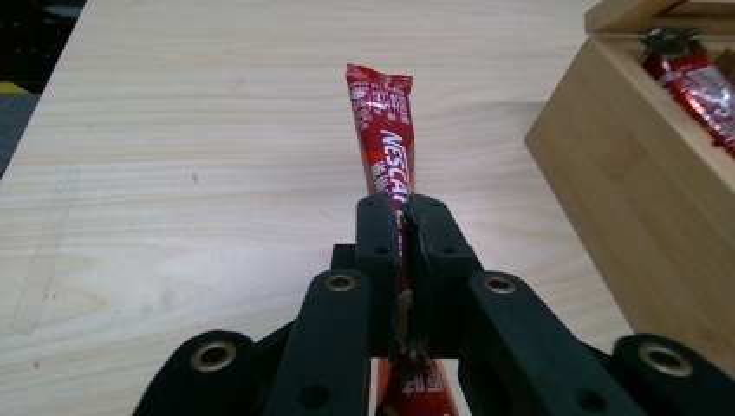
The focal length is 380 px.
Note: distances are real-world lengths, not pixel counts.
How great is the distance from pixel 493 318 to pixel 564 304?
0.471ft

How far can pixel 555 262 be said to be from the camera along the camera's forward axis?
194 millimetres

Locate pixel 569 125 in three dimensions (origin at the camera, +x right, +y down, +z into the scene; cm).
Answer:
(11.2, -4.6, 20.8)

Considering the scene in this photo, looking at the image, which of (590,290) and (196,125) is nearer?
(590,290)

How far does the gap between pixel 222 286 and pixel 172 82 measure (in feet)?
0.502

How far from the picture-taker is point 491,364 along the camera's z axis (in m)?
0.065

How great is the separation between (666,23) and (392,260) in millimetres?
205

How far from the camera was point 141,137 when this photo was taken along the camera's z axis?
0.693 feet

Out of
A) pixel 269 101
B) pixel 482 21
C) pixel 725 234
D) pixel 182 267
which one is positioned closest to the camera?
pixel 725 234

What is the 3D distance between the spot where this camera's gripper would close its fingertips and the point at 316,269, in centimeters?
7.4

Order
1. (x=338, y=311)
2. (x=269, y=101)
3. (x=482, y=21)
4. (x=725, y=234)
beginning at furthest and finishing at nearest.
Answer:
(x=482, y=21)
(x=269, y=101)
(x=725, y=234)
(x=338, y=311)

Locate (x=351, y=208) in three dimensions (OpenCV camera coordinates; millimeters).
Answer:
(-9, 0, 199)

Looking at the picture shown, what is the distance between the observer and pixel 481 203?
8.35 inches

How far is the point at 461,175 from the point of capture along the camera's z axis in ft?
0.732

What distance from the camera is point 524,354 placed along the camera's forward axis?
0.173ft

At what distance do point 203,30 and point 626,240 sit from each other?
1.004 ft

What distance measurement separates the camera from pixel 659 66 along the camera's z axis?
187 mm

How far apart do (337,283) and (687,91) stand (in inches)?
7.99

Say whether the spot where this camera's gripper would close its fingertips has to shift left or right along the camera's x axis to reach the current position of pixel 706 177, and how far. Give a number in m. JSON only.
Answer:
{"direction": "right", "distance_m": 0.119}

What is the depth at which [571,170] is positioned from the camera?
0.208m

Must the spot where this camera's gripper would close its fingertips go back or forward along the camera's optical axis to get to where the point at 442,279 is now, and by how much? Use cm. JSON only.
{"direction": "back", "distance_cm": 3.9}

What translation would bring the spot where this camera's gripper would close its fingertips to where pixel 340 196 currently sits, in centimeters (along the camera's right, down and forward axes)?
(-2.4, -1.4, 9.0)

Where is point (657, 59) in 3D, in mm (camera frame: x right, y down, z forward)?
(147, -75, 189)

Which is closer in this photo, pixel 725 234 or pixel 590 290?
pixel 725 234

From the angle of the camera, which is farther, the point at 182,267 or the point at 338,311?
the point at 182,267

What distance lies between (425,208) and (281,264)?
0.102 meters

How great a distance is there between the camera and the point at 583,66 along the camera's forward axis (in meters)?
0.196
